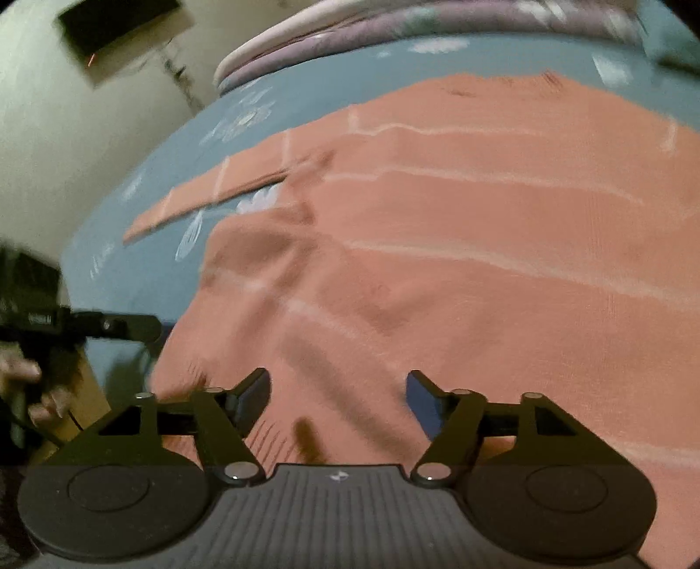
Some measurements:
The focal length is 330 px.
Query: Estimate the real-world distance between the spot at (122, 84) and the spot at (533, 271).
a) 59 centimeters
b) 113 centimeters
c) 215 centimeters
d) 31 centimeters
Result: c) 215 centimeters
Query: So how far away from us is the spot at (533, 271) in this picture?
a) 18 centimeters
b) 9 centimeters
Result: a) 18 centimeters
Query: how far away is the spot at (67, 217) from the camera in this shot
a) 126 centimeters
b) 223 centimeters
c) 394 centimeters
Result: a) 126 centimeters
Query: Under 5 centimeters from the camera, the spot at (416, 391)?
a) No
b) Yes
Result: a) No
